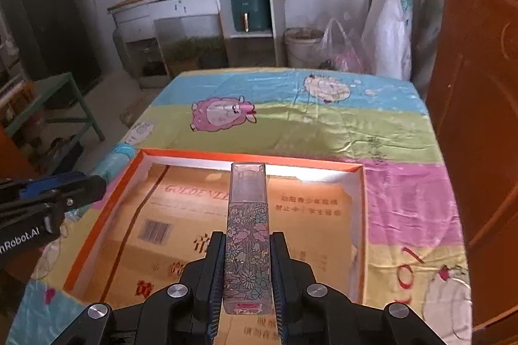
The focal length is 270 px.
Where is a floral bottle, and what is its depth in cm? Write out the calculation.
Pixel: (247, 242)
Endpoints: (226, 239), (269, 239)
Apparent size = 269 - 226 = 43 px
Physical size ≈ 1.9 cm
Depth = focal length × physical size / apparent size = 270 × 1.9 / 43 = 11.9 cm
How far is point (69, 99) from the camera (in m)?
2.099
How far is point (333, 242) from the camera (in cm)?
25.9
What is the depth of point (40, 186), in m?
0.144
